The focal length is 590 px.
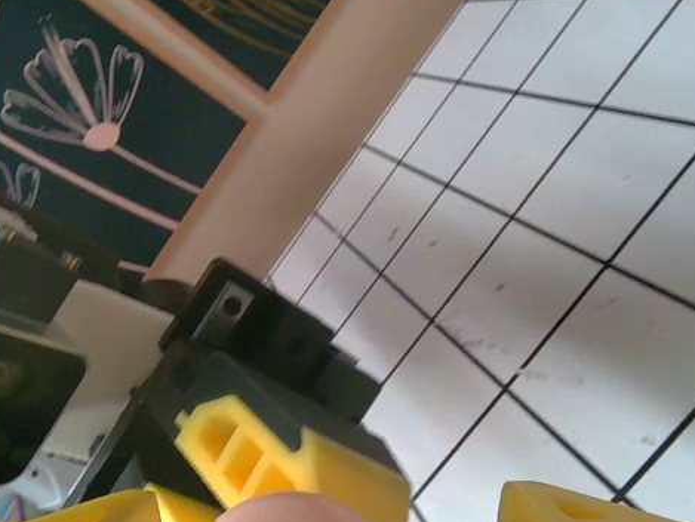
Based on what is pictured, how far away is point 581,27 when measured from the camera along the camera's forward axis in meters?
0.513

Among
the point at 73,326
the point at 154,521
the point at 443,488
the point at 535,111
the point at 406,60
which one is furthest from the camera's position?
the point at 406,60

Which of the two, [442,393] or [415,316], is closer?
[442,393]

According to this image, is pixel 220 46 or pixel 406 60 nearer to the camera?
pixel 220 46

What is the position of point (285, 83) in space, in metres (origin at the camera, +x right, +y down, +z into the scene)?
(-0.079, -0.220, 0.742)

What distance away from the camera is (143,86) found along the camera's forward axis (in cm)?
68.6

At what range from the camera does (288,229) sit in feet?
2.634

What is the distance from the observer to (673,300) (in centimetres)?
32.8

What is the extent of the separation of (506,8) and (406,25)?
172 mm

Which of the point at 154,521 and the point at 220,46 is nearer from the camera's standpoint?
the point at 154,521

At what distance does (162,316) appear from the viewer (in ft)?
0.576

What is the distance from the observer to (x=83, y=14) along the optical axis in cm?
63.9

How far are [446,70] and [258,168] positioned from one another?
0.263m

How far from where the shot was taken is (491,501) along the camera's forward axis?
1.131 ft

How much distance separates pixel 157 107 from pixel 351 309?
13.93 inches

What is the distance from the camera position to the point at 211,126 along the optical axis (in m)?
0.727

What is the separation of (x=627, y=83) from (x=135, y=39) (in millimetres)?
512

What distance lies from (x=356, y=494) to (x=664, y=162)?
1.128ft

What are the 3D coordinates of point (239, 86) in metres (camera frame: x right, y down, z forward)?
(-0.133, -0.212, 0.724)

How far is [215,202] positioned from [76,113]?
0.635 ft

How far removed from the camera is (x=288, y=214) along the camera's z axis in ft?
2.613

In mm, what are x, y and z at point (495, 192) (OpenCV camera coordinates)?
(120, -55, 489)

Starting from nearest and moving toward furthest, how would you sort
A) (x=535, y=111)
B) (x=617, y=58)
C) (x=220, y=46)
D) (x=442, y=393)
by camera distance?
1. (x=442, y=393)
2. (x=617, y=58)
3. (x=535, y=111)
4. (x=220, y=46)
